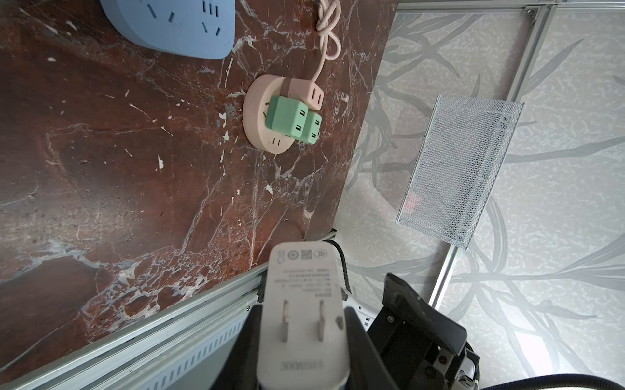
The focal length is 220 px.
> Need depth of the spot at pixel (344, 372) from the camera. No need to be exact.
3 in
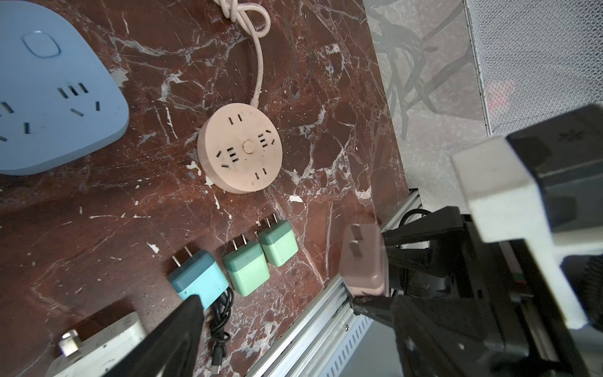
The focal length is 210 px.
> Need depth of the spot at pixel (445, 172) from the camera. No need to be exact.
23 in
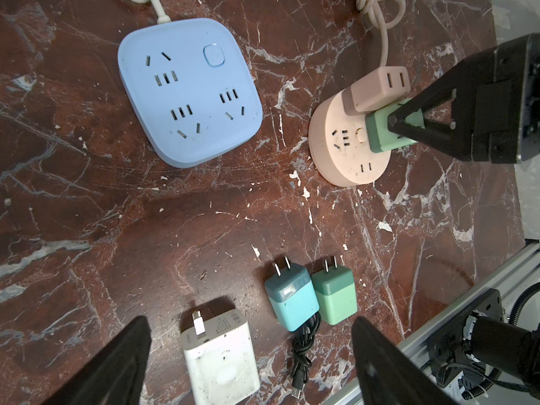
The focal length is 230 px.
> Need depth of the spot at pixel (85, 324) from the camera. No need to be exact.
6 in
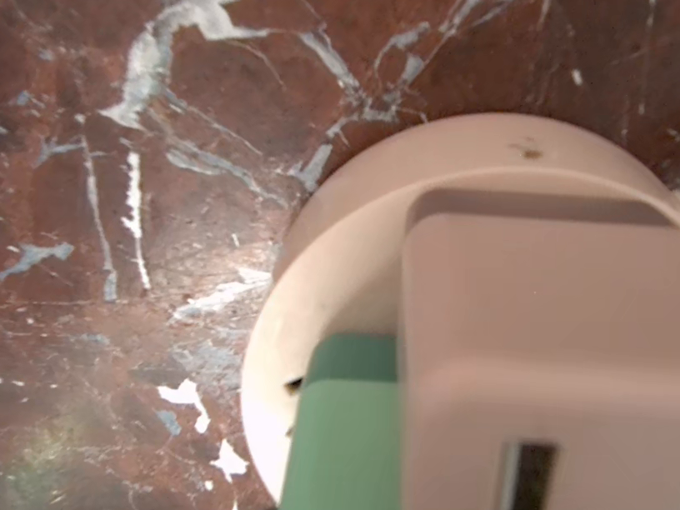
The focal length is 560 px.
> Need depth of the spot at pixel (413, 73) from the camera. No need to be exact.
4 in
